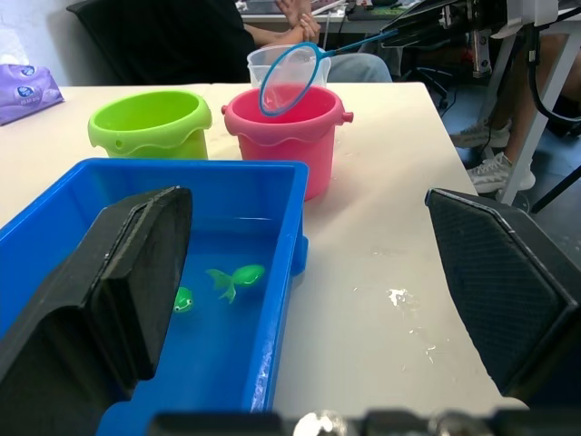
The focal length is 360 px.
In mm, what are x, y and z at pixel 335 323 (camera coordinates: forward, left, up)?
(248, -32, -74)

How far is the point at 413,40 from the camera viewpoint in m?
0.331

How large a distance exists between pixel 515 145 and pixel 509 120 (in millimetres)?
214

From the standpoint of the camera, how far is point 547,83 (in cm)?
104.2

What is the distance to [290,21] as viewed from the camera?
1.018 m

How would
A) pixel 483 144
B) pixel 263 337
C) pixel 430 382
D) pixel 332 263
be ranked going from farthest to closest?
pixel 483 144, pixel 332 263, pixel 430 382, pixel 263 337

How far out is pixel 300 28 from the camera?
100.2cm

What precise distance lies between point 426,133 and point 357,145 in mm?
97

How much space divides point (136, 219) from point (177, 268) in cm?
1.8

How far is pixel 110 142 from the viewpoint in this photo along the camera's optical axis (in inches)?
12.15

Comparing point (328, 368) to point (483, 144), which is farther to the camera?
point (483, 144)

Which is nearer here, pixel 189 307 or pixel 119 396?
pixel 119 396

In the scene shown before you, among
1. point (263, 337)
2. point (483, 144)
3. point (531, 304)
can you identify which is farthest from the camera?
point (483, 144)

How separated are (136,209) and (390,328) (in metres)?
0.214

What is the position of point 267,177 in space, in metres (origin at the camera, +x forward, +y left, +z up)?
(0.275, 0.017, 0.030)

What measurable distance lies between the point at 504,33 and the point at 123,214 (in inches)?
14.27

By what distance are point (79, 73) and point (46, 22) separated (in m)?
0.124

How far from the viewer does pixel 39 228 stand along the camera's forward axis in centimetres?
25.4

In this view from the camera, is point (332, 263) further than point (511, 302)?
Yes

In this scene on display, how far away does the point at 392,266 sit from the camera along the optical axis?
0.952 ft

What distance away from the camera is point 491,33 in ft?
1.040

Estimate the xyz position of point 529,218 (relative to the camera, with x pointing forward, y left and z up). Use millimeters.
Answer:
(71, -48, 0)

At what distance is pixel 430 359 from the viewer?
224mm
